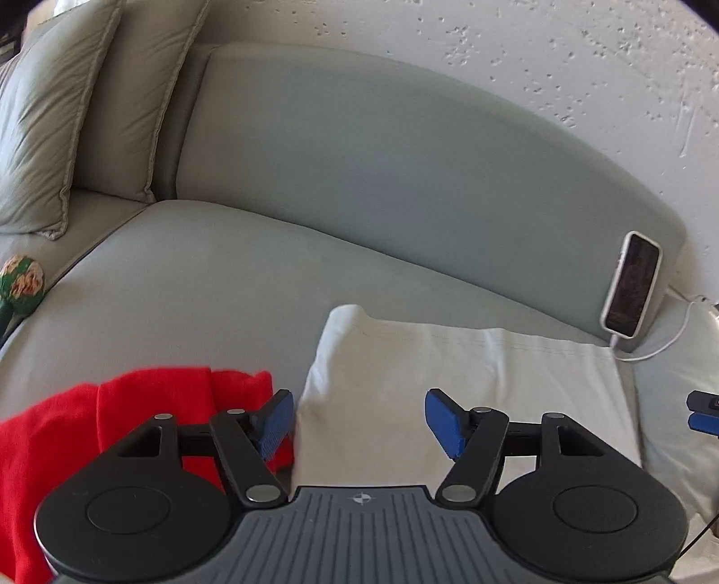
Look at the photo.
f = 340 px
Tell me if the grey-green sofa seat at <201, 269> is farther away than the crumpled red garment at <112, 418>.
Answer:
Yes
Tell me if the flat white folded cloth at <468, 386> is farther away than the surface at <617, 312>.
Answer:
No
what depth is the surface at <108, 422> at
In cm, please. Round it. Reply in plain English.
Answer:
The camera sees the surface at <108, 422> at a depth of 15 cm.
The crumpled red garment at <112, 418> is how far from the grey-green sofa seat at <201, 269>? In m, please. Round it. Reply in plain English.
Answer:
The segment joining the grey-green sofa seat at <201, 269> and the crumpled red garment at <112, 418> has a length of 0.23 m.
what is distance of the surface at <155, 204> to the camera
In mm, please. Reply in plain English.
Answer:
Seen from the camera, the surface at <155, 204> lies at a depth of 437 mm.
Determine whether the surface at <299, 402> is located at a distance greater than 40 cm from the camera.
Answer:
No
